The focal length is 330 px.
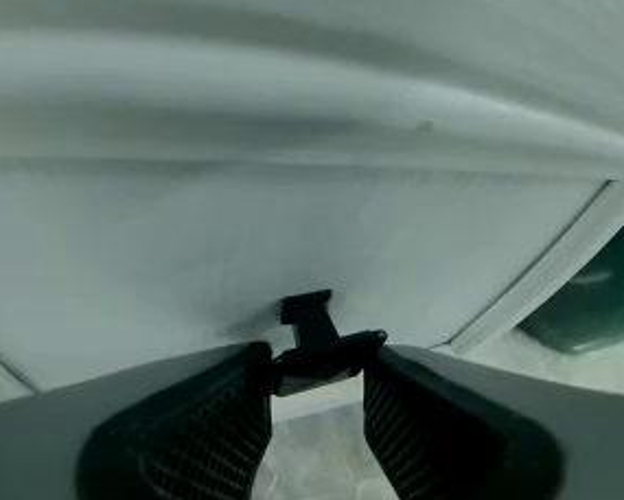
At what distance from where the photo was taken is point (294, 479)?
48.6cm

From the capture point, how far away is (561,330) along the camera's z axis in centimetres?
73.1

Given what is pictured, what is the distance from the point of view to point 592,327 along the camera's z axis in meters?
0.659

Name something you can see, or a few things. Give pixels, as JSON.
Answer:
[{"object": "small black handle", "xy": [312, 336]}]

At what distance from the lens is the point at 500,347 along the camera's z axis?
2.589 ft

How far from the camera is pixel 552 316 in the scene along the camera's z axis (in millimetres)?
726
